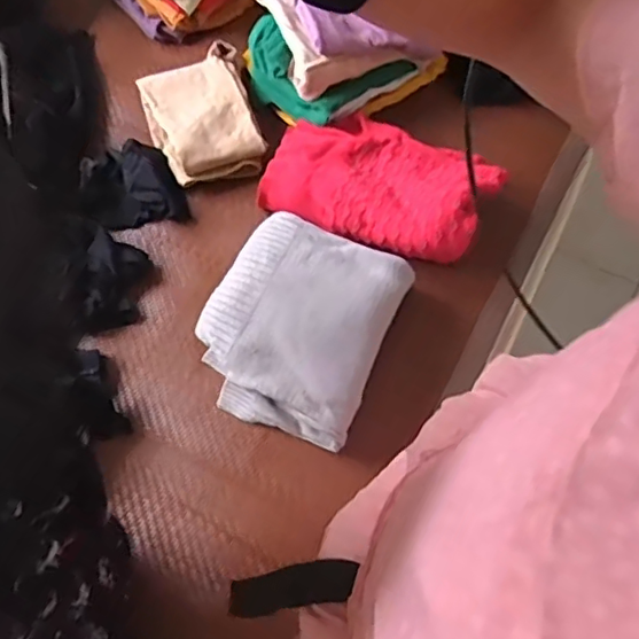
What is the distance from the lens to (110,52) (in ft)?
3.438

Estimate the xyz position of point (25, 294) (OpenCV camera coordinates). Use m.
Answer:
(-0.370, -0.032, 0.818)

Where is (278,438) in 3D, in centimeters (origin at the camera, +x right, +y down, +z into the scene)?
(-5.3, 15.2, 83.6)

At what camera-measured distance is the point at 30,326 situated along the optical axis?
81.4cm

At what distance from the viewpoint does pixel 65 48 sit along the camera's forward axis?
3.434 ft

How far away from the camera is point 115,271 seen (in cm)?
88.2

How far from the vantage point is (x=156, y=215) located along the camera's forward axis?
0.933 meters

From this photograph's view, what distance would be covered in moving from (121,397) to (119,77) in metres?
0.514

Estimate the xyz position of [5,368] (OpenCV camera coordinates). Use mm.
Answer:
(-371, 58, 765)

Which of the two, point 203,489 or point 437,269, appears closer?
point 203,489

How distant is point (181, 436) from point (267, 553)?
184 mm

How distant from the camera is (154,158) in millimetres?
947

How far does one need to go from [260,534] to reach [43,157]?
601 mm

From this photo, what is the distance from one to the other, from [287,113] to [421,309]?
0.362m

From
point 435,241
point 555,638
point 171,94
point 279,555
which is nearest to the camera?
point 555,638

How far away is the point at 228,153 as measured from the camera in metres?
0.935

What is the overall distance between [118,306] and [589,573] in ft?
2.560

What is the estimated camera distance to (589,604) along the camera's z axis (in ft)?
0.606

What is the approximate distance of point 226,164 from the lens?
3.098 feet

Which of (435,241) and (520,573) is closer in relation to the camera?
(520,573)

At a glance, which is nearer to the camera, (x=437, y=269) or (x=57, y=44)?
(x=437, y=269)

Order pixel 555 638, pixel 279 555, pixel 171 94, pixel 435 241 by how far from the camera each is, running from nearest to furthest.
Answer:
1. pixel 555 638
2. pixel 279 555
3. pixel 435 241
4. pixel 171 94

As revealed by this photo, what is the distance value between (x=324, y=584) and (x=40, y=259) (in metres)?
0.597
